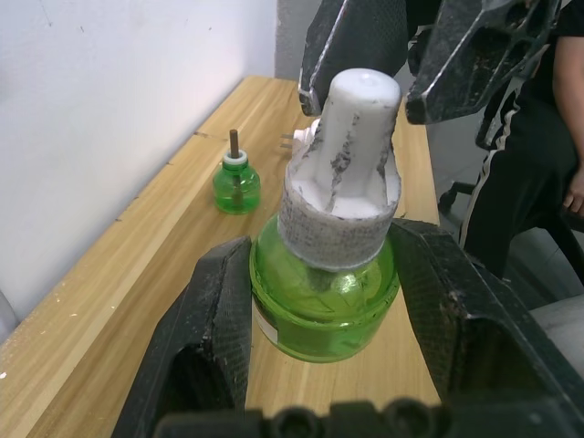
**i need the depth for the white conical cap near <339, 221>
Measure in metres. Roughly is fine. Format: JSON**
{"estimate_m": 0.07}

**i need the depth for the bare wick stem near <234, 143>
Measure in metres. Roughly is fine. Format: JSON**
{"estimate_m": 0.29}

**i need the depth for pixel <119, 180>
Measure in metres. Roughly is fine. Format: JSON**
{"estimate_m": 0.32}

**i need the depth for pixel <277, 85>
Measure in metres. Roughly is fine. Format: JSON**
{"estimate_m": 0.57}

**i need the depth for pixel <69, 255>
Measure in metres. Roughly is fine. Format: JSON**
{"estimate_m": 0.28}

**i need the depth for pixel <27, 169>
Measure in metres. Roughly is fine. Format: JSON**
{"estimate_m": 0.23}

